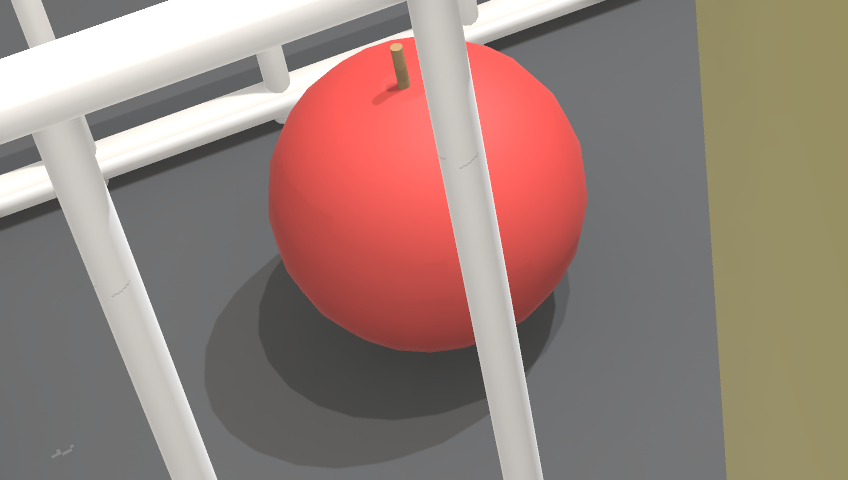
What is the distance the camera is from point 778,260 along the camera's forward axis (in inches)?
9.80

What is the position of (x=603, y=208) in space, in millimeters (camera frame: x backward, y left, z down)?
(-448, -41, -7)

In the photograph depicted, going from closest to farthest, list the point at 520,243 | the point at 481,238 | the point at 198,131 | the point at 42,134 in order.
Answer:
the point at 42,134 → the point at 481,238 → the point at 520,243 → the point at 198,131

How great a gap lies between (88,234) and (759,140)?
0.09 meters

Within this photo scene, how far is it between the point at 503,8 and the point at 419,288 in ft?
0.39

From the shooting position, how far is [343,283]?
393 millimetres

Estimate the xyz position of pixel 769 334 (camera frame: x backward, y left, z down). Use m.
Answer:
(-0.266, -0.047, 0.013)

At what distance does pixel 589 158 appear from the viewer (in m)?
0.46

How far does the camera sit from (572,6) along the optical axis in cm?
48.9

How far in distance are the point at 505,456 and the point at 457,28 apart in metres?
0.09

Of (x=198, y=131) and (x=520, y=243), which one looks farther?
(x=198, y=131)

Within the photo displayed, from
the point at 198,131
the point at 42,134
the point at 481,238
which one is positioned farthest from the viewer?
the point at 198,131

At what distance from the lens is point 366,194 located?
384mm

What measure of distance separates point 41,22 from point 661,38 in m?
0.15

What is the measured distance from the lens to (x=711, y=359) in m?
0.41

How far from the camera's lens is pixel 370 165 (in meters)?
0.39

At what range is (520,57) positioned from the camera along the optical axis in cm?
48.8

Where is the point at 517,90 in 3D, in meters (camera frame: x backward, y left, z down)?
(-0.397, -0.019, -0.030)

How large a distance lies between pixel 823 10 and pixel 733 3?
0.04 meters

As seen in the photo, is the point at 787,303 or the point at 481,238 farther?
the point at 481,238

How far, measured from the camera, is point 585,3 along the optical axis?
19.30 inches

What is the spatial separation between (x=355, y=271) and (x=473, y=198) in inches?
4.79
